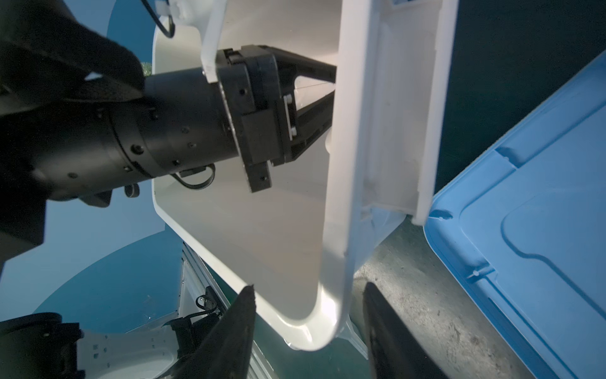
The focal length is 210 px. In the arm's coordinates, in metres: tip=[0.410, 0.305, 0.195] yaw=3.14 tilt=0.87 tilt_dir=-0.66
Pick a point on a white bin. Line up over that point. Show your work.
White bin: pixel (346, 211)
Going straight down, the gripper lands at: (314, 288)
Offset right in the image ≈ 0.019 m
Offset up in the image ≈ 0.037 m
Image right, in the arm's axes = (cos(yaw), sin(yaw)) = (cos(3.14), sin(3.14)) = (-1.000, 0.002)
Image up, in the arm's axes = (-sin(yaw), cos(yaw)) = (-0.002, -1.000)
Move = offset right · image right + offset up · image up = 0.019 · (-1.000, 0.002) + 0.037 · (-0.002, -1.000) = (-0.019, -0.037) m
Target = tip + move = (0.410, 0.305) + (-0.019, -0.037) = (0.391, 0.268) m
Length of the move = √((-0.019)² + (-0.037)²) = 0.042 m
Already lined up (within 0.02 m)? 0.042 ≥ 0.02, so no
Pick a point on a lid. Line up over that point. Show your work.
Lid: pixel (514, 228)
Going straight down, the gripper lands at: (314, 288)
Offset right in the image ≈ 0.073 m
Offset up in the image ≈ 0.010 m
Image right, in the arm's axes = (cos(yaw), sin(yaw)) = (cos(3.14), sin(3.14)) = (-1.000, 0.002)
Image up, in the arm's axes = (-sin(yaw), cos(yaw)) = (-0.002, -1.000)
Move = offset right · image right + offset up · image up = 0.073 · (-1.000, 0.002) + 0.010 · (-0.002, -1.000) = (-0.073, -0.010) m
Target = tip + move = (0.410, 0.305) + (-0.073, -0.010) = (0.337, 0.295) m
Length of the move = √((-0.073)² + (-0.010)²) = 0.074 m
Already lined up (within 0.02 m)? 0.074 ≥ 0.02, so no
